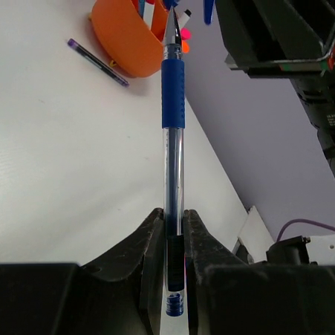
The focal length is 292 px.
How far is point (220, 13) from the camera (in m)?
0.15
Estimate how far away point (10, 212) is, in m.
0.25
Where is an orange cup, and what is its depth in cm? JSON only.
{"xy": [125, 41], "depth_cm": 44.0}
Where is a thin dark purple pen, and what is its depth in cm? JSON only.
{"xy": [97, 62], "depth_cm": 44.3}
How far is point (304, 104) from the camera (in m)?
0.24
